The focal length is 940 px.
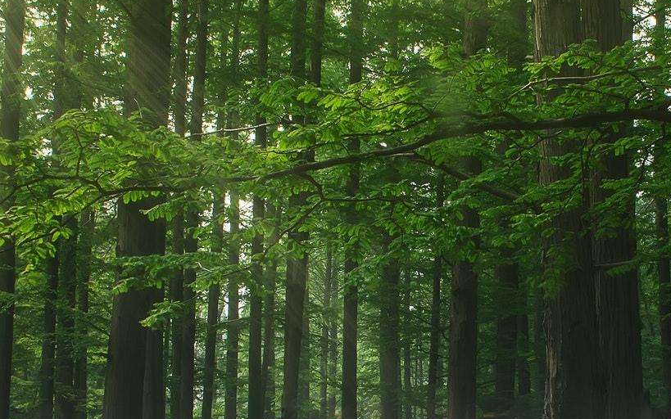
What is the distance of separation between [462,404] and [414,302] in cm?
726

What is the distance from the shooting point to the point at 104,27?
64.5 ft

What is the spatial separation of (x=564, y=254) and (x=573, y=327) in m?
1.60

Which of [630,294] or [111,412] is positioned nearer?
[630,294]

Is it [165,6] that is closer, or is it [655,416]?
[165,6]

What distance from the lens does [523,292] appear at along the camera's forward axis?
62.6 ft

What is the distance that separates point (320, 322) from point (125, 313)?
1076cm

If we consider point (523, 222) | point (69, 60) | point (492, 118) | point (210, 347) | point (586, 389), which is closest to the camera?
point (492, 118)

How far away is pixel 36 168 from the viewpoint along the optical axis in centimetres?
554

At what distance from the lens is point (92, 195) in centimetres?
566

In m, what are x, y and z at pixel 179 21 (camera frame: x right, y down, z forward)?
(-2.61, -3.21, 17.17)

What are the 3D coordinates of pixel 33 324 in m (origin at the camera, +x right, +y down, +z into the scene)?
(-7.17, 2.84, 23.92)

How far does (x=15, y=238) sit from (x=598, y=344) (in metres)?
6.16

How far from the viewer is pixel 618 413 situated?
32.4ft

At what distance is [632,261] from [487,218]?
7.47ft

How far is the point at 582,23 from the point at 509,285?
10132 mm

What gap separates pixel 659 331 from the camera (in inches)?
942

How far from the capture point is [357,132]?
5.54 meters

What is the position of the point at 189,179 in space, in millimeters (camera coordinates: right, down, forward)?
(-830, -164, 5737)

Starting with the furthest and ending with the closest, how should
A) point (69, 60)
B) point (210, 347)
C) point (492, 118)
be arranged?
point (210, 347) → point (69, 60) → point (492, 118)

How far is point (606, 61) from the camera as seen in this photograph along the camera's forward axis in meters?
5.58

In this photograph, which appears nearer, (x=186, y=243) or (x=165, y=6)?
(x=165, y=6)

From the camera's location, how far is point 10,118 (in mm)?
17380
